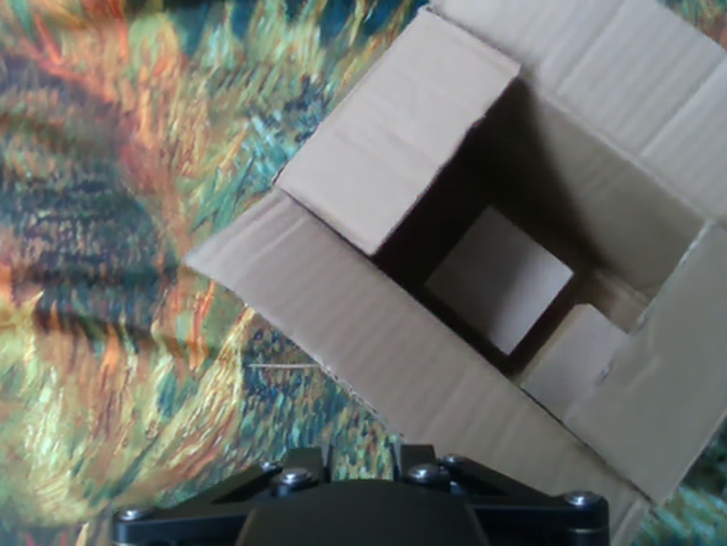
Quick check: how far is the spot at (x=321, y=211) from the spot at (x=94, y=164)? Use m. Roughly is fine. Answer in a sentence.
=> It's about 0.23 meters.
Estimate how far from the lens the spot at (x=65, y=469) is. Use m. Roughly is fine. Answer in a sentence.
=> The spot at (x=65, y=469) sits about 0.44 meters away.
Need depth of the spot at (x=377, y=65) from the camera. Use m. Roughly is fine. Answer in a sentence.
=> Its depth is about 0.30 meters.
